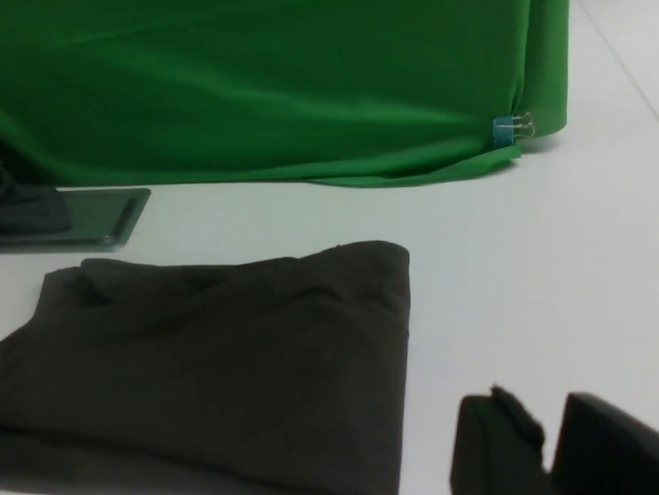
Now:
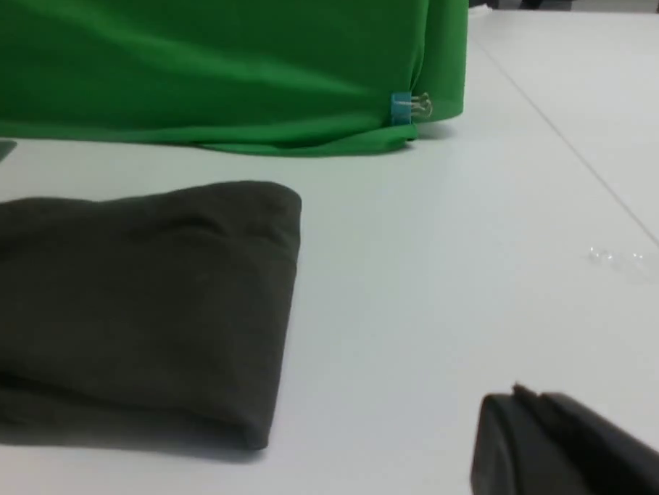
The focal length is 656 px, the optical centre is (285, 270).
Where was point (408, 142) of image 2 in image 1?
[512, 160]
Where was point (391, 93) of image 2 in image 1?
[492, 118]
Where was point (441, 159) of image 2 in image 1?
[545, 180]
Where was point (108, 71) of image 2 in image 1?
[224, 122]
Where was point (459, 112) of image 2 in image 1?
[562, 126]
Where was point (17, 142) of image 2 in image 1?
[150, 190]
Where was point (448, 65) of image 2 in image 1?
[549, 83]
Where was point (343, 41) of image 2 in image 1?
[441, 75]
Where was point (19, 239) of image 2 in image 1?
[173, 315]
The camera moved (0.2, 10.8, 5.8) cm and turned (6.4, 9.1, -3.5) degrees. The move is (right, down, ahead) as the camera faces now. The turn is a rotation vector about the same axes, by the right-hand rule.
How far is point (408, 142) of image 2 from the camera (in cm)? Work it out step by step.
Match in image 1: (512, 160)
Lens distortion: small
With the camera's turn undone = (512, 160) rotated by (-6.4, -9.1, 3.5) degrees = (402, 247)
Disparity in y = 247 - 142 = 105 px
Pixels from centre = 247 - 270 = -23 px
Depth = (focal length * move down - pixels from centre * move ahead) / disparity = (656 * 10.8 - (-23) * 5.8) / 105 = (7084.8 - (-133.4)) / 105 = 7218.2 / 105 = 68.7 cm
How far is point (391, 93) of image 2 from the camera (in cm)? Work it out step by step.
Match in image 1: (492, 118)
Lens distortion: small
With the camera's turn undone = (492, 118) rotated by (-6.4, -9.1, 3.5) degrees = (385, 207)
Disparity in y = 207 - 93 = 114 px
Pixels from centre = 207 - 270 = -63 px
Depth = (focal length * move down - pixels from centre * move ahead) / disparity = (656 * 10.8 - (-63) * 5.8) / 114 = (7084.8 - (-365.4)) / 114 = 7450.2 / 114 = 65.4 cm
